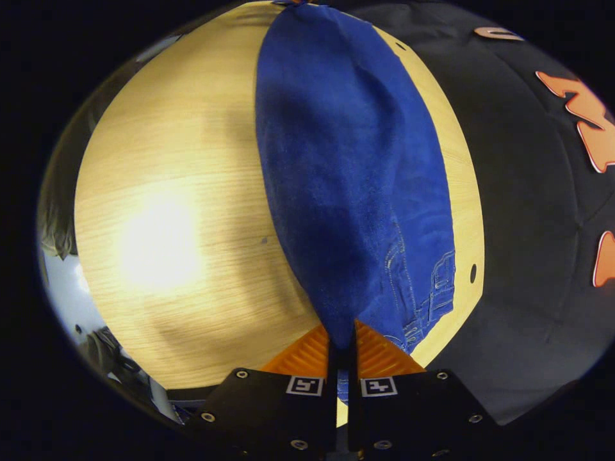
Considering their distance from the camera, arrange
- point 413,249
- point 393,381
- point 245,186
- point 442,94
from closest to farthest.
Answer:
point 393,381
point 245,186
point 413,249
point 442,94

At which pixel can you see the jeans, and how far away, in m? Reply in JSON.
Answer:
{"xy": [352, 179], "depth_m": 0.153}

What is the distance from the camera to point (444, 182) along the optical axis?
0.269m

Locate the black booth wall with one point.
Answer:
(537,192)

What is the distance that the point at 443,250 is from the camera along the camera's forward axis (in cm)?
25.5

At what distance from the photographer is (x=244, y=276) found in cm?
13.4

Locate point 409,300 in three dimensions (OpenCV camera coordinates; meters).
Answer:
(0.107, 0.086, 0.189)

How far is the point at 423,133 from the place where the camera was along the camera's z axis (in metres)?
0.244

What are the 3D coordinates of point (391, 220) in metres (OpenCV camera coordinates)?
(0.079, -0.011, 0.182)

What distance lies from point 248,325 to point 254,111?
0.186m

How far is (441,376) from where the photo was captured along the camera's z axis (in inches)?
1.96

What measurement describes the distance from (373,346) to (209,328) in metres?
0.109

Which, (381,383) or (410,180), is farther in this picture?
(410,180)

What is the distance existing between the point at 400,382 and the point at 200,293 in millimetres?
127

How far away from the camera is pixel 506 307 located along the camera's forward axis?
0.344 meters

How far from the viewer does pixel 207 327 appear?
4.58 inches

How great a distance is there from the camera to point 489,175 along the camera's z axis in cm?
38.5

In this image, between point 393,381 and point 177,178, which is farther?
point 177,178

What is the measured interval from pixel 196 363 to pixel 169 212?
0.406ft
